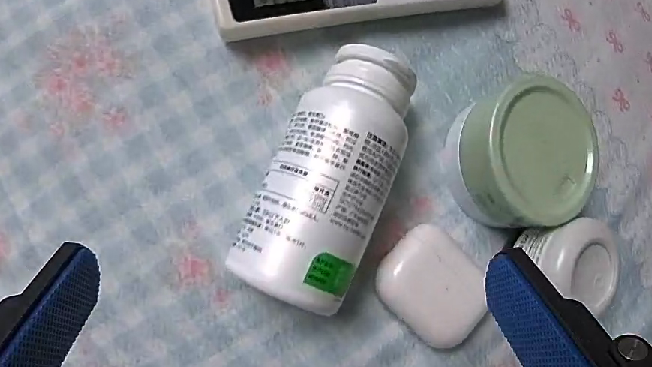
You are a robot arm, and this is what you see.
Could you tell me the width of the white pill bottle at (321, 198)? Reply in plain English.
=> Probably around 5 centimeters.
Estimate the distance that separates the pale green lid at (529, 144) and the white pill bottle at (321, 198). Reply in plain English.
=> approx 10 centimeters
